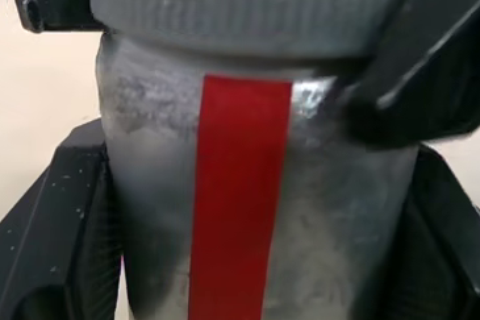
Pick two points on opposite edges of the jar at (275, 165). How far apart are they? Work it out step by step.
Physical span ~ 4.0 cm
Endpoints: (111, 165), (412, 165)
Span in pixels = 412 - 111 = 301 px
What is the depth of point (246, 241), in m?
0.062
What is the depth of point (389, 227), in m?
0.068
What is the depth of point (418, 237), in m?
0.066
